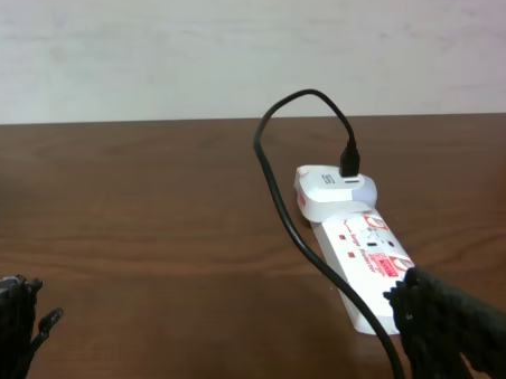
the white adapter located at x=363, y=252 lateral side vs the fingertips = right
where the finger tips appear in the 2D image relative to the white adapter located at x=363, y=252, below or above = below
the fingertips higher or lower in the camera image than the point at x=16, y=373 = higher
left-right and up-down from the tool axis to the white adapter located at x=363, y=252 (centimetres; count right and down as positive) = [12.9, 11.2]
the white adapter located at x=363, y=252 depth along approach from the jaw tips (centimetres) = 17.7
